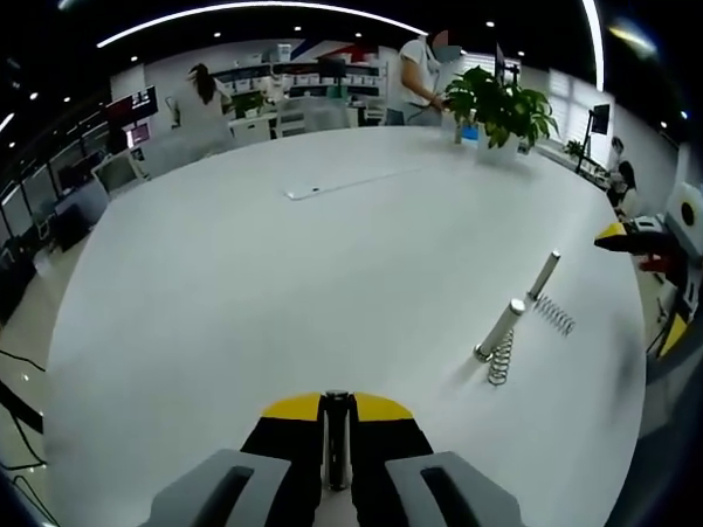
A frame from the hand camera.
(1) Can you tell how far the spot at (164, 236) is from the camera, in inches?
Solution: 12.2 in
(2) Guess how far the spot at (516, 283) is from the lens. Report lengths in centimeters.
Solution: 23.3 cm
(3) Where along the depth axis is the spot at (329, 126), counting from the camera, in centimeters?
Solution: 220.3 cm
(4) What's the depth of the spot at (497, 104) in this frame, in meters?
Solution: 0.531 m
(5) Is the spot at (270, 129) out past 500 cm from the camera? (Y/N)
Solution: N
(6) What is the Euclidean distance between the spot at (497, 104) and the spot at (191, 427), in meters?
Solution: 0.909 m
